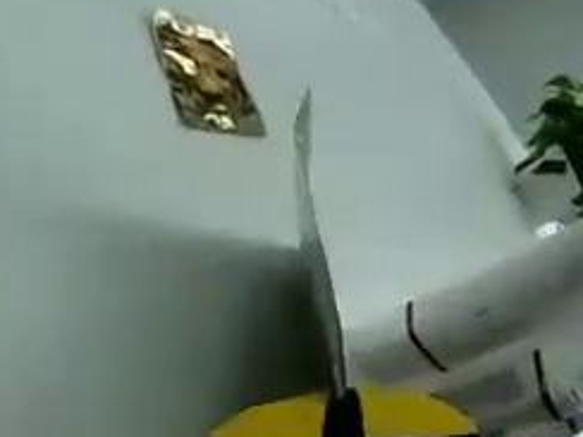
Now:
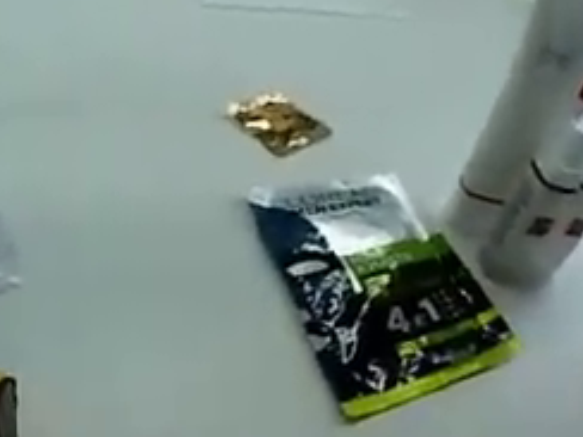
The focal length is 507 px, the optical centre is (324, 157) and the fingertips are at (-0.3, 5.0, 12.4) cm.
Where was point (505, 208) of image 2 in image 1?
[446, 382]
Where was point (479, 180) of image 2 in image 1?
[438, 330]
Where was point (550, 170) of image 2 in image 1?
[557, 384]
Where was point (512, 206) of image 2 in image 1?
[463, 388]
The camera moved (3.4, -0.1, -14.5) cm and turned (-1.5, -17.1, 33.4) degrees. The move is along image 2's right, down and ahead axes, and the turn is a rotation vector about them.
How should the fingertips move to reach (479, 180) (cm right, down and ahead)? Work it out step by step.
Same point in image 1: (438, 330)
Lens distortion: large, but it has little effect on this depth
With the camera's turn undone = (438, 330) rotated by (1.5, 17.1, -33.4) degrees = (693, 189)
Parallax in x = 693 - 479 = 214 px
Pixels from centre = 693 - 324 = 369 px
Depth = (focal length × move right - pixels from centre × move ahead) / parallax = (507 × 3.4 - 369 × (-14.5)) / 214 = (1723.8 - (-5350.5)) / 214 = 7074.3 / 214 = 33.1 cm
Right of the camera ≈ 10.4 cm
Down from the camera ≈ 1.5 cm
From the fingertips = (right, down, depth) - fingertips = (10.4, 1.5, 33.1) - (-0.3, 5.0, 12.4) = (10.7, -3.5, 20.7) cm
Is that point where the fingertips would close? no
